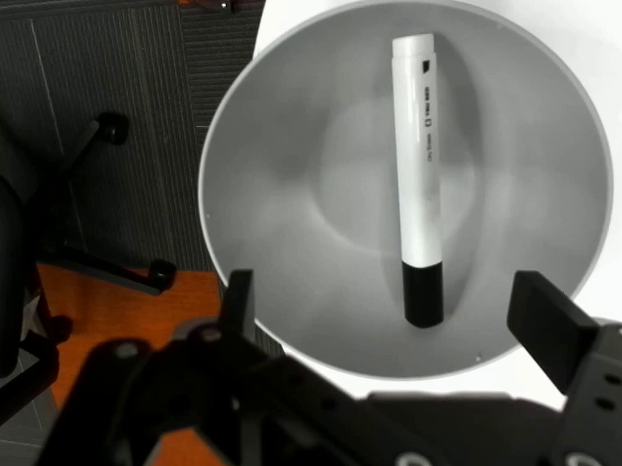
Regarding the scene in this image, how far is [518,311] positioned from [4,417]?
0.78m

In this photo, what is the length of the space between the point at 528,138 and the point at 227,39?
85.3 cm

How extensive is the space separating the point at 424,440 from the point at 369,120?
0.20 metres

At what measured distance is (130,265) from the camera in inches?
46.72

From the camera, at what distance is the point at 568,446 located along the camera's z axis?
0.07m

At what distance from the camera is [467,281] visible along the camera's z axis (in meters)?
0.25

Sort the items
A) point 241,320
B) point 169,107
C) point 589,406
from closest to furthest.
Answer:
1. point 589,406
2. point 241,320
3. point 169,107

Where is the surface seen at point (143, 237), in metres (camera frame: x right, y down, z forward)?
(-0.412, 0.012, 1.150)

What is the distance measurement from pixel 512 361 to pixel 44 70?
114.1cm

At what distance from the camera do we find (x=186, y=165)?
3.488 ft

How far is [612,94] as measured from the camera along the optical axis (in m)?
0.23

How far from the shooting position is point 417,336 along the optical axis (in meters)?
0.24

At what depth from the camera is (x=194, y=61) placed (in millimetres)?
983

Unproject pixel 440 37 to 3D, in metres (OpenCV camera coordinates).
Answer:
(0.056, -0.084, 0.208)

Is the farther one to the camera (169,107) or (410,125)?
(169,107)

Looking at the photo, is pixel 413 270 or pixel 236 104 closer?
pixel 236 104

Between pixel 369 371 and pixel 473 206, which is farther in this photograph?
pixel 473 206

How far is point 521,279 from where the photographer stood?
0.506 feet

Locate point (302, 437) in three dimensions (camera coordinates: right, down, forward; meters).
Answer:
(-0.001, 0.035, 0.080)

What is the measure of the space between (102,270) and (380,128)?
3.089 ft

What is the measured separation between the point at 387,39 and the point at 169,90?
2.956 ft

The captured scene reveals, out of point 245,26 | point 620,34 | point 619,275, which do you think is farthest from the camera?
point 245,26

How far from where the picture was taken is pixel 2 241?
2.303ft
